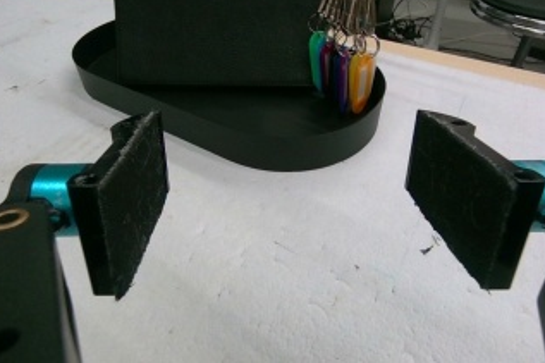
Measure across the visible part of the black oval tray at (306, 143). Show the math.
Physical span ≈ 24.5 cm
Edges: (82, 77), (374, 130)
Span in pixels = sqrt((374 - 82)^2 + (130 - 77)^2) = 297 px
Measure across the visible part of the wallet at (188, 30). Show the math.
Physical span ≈ 17.0 cm
Edges: (116, 30), (308, 30)
Span in pixels = 308 - 116 = 192 px
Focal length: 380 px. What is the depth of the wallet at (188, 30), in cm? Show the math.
Depth = focal length * physical span / span in pixels = 380 * 17.0 / 192 = 33.6 cm
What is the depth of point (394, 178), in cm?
24.9
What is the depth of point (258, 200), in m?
0.236
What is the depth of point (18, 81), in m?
0.365
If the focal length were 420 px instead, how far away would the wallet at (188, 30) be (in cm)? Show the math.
Depth = focal length * physical span / span in pixels = 420 * 17.0 / 192 = 37.2 cm
